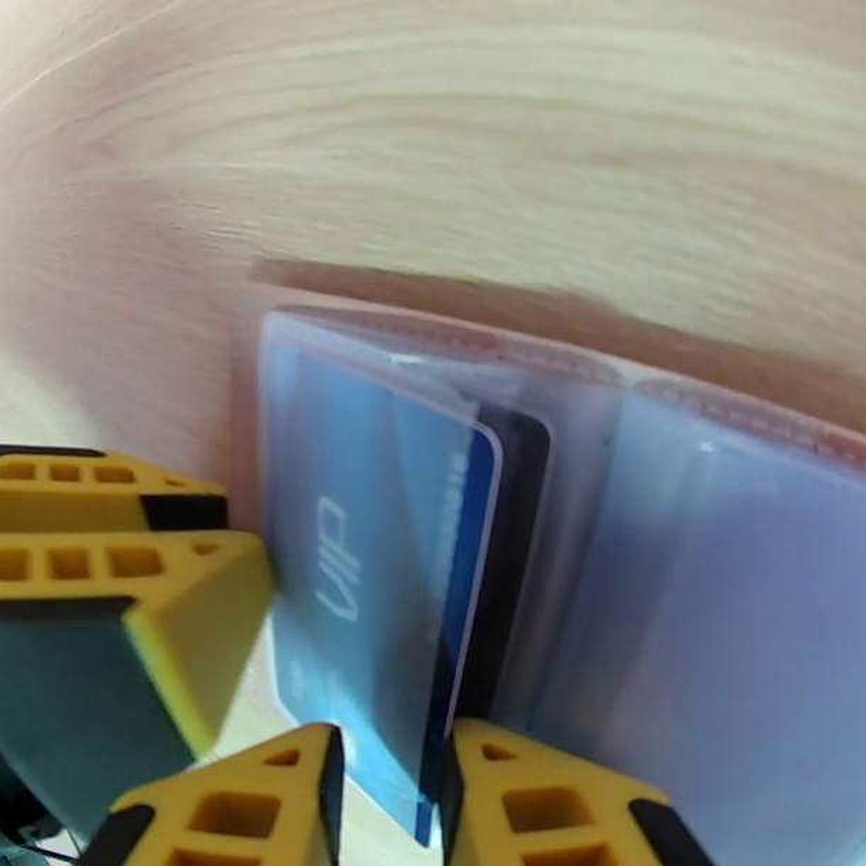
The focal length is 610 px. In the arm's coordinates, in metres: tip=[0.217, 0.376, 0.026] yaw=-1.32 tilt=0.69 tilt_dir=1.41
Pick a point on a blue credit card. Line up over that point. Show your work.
Blue credit card: pixel (381, 479)
Going straight down, the gripper lands at: (397, 742)
Error right in the picture ≈ -0.004 m
Error up in the picture ≈ 0.044 m
Picture right, in the arm's axes = (cos(yaw), sin(yaw)) = (cos(-1.32), sin(-1.32)) = (0.248, -0.969)
Picture up, in the arm's axes = (-sin(yaw), cos(yaw)) = (0.969, 0.248)
Move = error right · picture right + error up · picture up = -0.004 · (0.248, -0.969) + 0.044 · (0.969, 0.248) = (0.042, 0.015) m
Goal = tip + move = (0.217, 0.376) + (0.042, 0.015) = (0.259, 0.391) m
Length of the move = √(0.042² + 0.015²) = 0.045 m
Lined up before the move (within 0.02 m)? 0.045 ≥ 0.02, so no
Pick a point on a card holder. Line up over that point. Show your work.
Card holder: pixel (712, 627)
Going straight down, the gripper lands at: (397, 742)
Error right in the picture ≈ 0.043 m
Error up in the picture ≈ 0.027 m
Picture right, in the arm's axes = (cos(yaw), sin(yaw)) = (cos(-1.32), sin(-1.32)) = (0.248, -0.969)
Picture up, in the arm's axes = (-sin(yaw), cos(yaw)) = (0.969, 0.248)
Move = error right · picture right + error up · picture up = 0.043 · (0.248, -0.969) + 0.027 · (0.969, 0.248) = (0.037, -0.035) m
Goal = tip + move = (0.217, 0.376) + (0.037, -0.035) = (0.254, 0.341) m
Length of the move = √(0.037² + (-0.035)²) = 0.051 m
Lined up before the move (within 0.02 m)? 0.051 ≥ 0.02, so no
